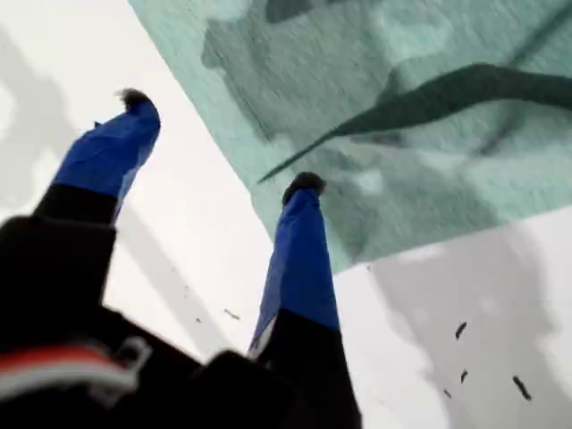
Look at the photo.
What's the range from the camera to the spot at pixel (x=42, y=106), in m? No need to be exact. I'd estimate 0.22 m.
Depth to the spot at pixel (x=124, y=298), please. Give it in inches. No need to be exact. I'd say 11 in.
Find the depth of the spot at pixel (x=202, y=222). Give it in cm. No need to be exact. Its depth is about 22 cm.
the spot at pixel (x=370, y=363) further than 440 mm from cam Nope
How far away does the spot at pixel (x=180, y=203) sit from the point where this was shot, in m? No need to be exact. The camera is 0.22 m from the spot at pixel (x=180, y=203).
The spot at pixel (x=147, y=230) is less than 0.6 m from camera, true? Yep
